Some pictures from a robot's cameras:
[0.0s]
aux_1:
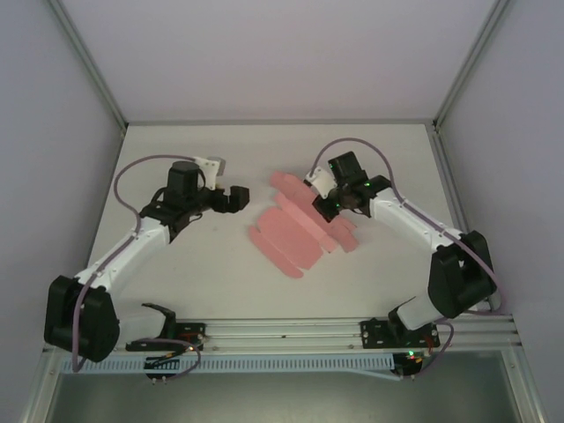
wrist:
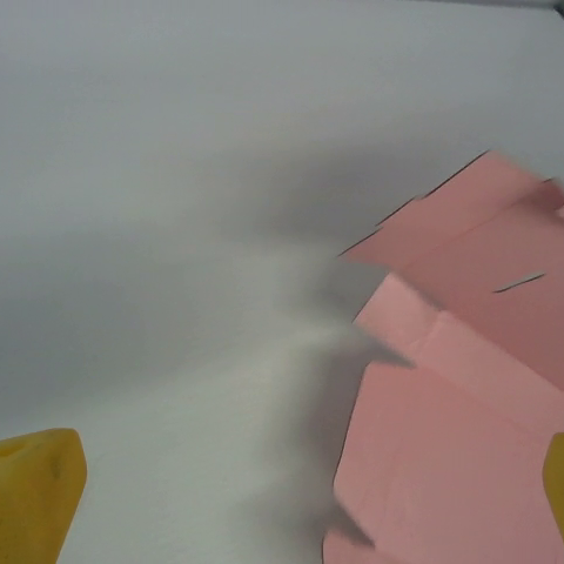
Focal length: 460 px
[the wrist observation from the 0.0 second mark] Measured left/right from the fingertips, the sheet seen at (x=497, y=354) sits 12.6 cm right.
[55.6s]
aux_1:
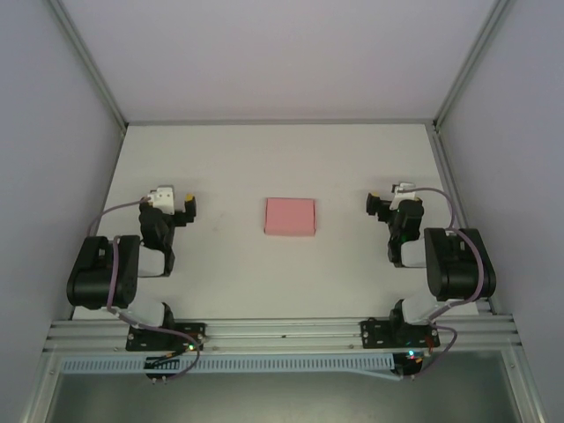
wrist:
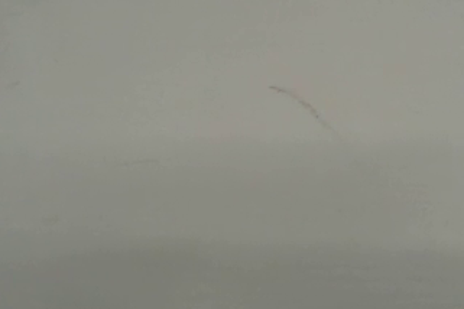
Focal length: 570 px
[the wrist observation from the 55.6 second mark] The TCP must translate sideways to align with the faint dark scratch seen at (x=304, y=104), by 1.4 cm right.
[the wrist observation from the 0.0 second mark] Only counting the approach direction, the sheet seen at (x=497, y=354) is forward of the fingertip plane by 19.3 cm.
